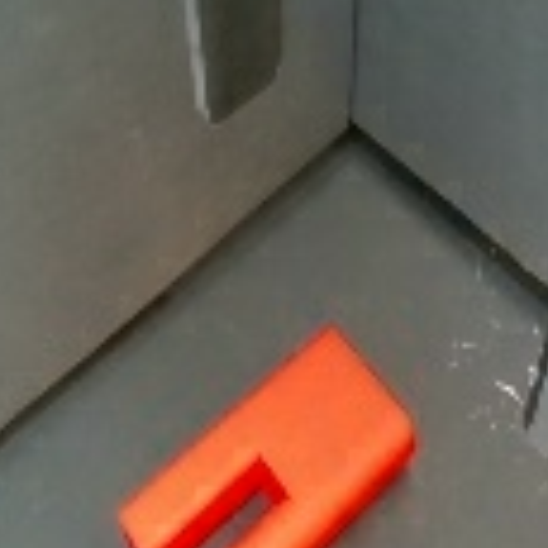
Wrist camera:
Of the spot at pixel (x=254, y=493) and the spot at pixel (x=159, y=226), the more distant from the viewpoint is the spot at pixel (x=159, y=226).
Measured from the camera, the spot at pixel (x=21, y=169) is 307 millimeters away.
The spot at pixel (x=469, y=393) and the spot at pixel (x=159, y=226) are 144 millimeters apart.
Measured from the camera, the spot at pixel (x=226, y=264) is 350 millimeters away.
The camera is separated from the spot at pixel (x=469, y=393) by 306 millimeters.
